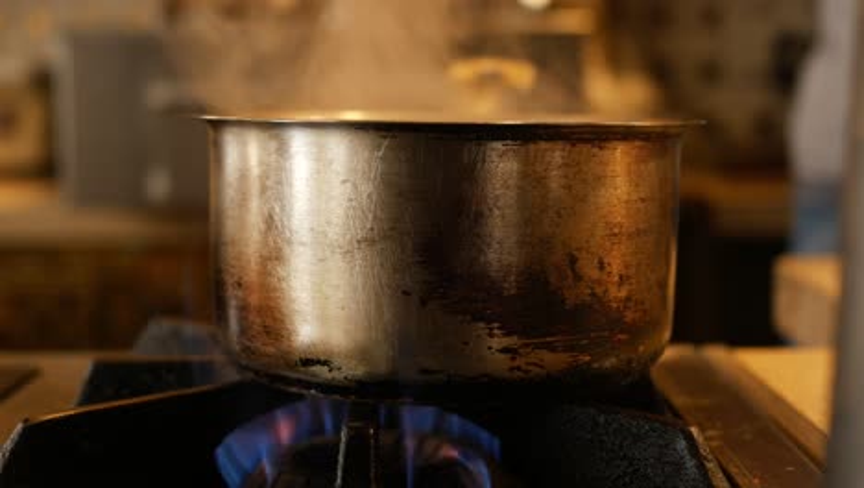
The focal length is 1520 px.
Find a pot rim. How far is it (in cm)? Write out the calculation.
Pixel: (456, 119)
Edge pixels: (194, 115), (704, 122)
Span in pixels = √((704 - 194)² + (122 - 115)²) = 510 px
Real span ≈ 22.0 cm
Distance = focal length × real span / span in pixels = 1520 × 22.0 / 510 = 65.6 cm
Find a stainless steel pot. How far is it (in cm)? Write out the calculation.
Pixel: (444, 250)
Edge pixels: (215, 246), (672, 254)
Span in pixels = √((672 - 215)² + (254 - 246)²) = 457 px
Real span ≈ 19.5 cm
Distance = focal length × real span / span in pixels = 1520 × 19.5 / 457 = 64.9 cm
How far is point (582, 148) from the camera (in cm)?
64.4
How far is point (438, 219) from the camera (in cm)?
63.3
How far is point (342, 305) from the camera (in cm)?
64.7
